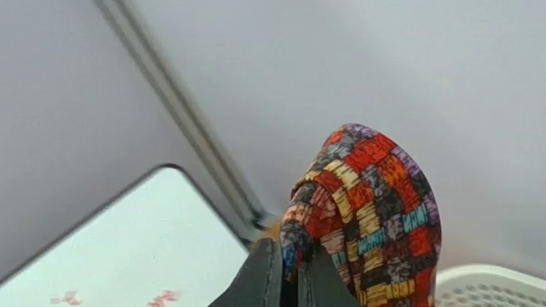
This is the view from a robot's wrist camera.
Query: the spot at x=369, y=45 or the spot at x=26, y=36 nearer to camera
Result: the spot at x=369, y=45
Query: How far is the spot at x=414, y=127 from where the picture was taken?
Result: around 50.2 centimetres
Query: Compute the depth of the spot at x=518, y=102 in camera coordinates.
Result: around 40.6 centimetres
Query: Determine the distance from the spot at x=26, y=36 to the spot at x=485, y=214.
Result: around 52.7 centimetres
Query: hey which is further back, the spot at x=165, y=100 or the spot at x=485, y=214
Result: the spot at x=165, y=100
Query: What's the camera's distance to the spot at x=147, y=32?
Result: around 72.5 centimetres
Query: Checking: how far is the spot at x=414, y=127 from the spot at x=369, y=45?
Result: around 8.3 centimetres
